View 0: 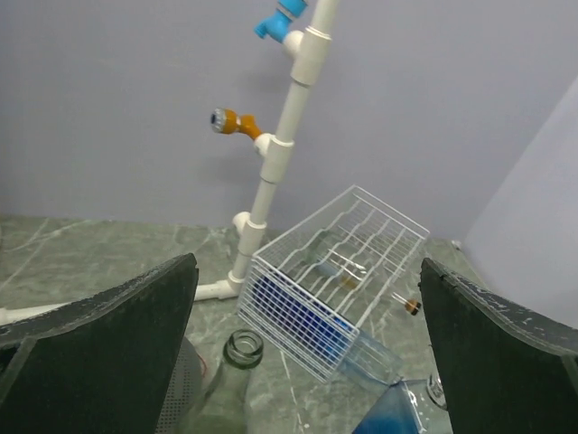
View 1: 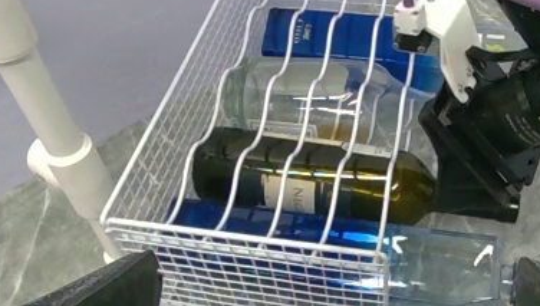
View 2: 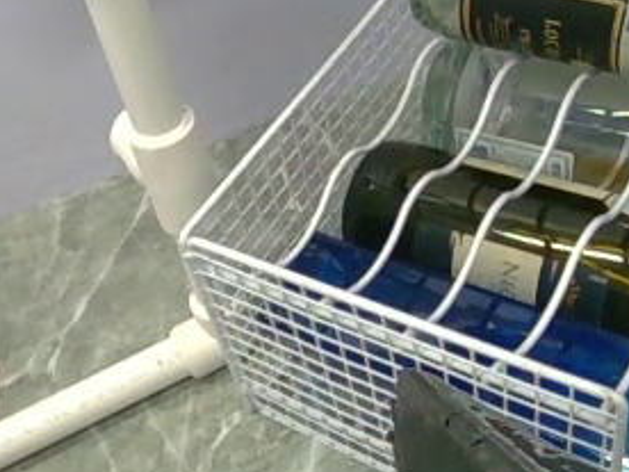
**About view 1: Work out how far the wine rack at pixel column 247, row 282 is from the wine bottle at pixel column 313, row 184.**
Approx. 9.7 cm

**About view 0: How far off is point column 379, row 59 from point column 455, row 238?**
Approx. 61.9 cm

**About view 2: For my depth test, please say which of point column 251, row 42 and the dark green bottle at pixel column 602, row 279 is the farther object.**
Point column 251, row 42

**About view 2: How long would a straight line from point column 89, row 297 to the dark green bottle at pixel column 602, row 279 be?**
Approx. 32.4 cm

